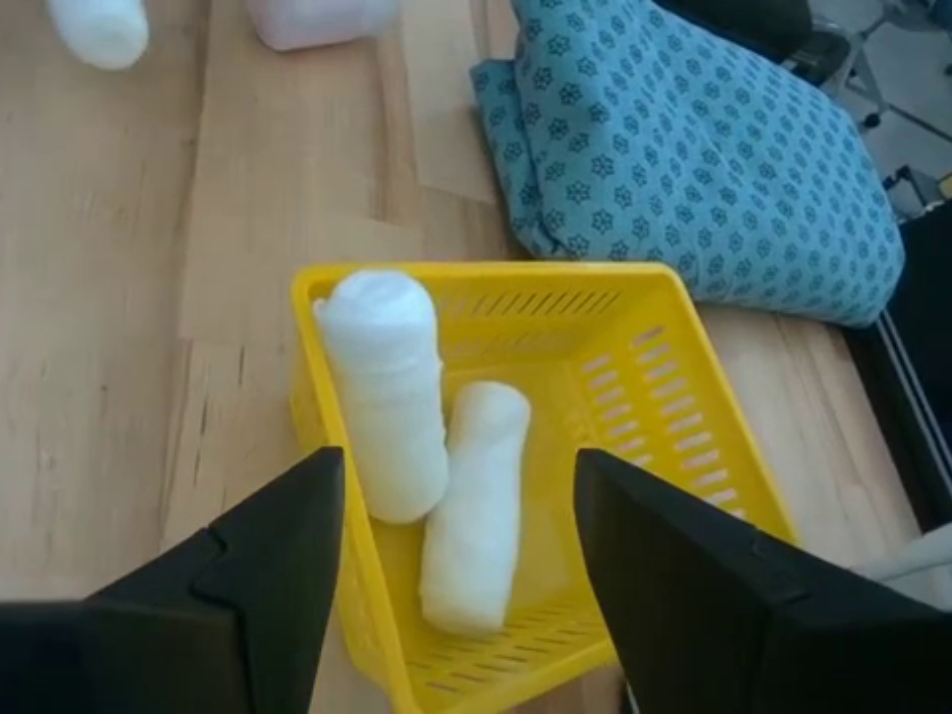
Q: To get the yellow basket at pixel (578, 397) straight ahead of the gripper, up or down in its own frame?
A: down
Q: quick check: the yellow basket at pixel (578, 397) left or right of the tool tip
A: right
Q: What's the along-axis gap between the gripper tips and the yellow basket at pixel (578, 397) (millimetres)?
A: 147
